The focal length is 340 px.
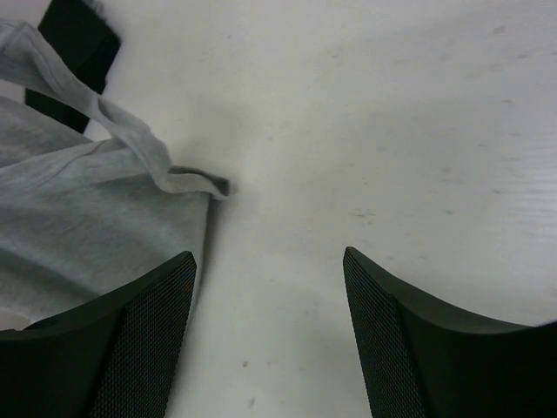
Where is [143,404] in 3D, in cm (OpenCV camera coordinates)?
(-3.8, 5.3, 9.3)

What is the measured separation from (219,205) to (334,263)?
128 mm

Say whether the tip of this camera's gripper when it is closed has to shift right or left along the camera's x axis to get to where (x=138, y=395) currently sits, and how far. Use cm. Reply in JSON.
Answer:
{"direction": "left", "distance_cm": 3.3}

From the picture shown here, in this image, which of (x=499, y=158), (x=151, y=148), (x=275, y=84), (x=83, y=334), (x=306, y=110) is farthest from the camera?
(x=275, y=84)

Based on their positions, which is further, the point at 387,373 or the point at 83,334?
the point at 387,373

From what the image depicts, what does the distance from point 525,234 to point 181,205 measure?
237mm

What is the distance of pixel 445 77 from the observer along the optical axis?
19.4cm

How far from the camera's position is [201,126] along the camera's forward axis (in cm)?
34.2

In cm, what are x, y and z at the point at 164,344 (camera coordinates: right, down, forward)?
(-3.7, 4.3, 11.0)

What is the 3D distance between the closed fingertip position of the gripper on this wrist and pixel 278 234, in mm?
109

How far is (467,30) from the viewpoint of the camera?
0.189 m

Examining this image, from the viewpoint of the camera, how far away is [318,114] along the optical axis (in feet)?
0.817

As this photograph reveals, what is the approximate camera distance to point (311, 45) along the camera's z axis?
263mm

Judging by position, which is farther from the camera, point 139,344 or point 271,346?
point 271,346

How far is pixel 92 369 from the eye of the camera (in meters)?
0.069

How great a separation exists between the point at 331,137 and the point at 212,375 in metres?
0.216

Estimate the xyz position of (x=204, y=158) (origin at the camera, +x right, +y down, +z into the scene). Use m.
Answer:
(-0.073, -0.052, 0.332)

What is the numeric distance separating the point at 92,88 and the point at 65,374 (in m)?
0.560

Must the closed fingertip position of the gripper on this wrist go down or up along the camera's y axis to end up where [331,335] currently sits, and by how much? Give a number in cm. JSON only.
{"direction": "down", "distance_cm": 6.0}

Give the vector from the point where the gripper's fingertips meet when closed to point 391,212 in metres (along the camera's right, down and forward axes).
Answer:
(0.071, -0.019, 0.055)

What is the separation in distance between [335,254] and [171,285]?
0.131 m

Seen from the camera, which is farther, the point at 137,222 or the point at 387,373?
the point at 137,222

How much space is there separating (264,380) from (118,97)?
42.8cm

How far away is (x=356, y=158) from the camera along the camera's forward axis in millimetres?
225

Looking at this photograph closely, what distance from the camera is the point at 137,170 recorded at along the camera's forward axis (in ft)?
0.801

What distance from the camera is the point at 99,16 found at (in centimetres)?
55.2

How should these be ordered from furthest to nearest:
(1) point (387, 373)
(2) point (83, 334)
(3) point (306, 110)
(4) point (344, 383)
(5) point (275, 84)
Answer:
1. (5) point (275, 84)
2. (3) point (306, 110)
3. (4) point (344, 383)
4. (1) point (387, 373)
5. (2) point (83, 334)
